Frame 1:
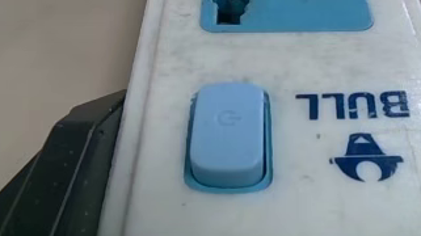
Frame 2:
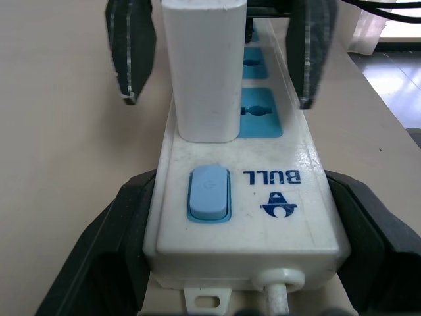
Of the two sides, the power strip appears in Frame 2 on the right.
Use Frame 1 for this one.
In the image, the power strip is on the right.
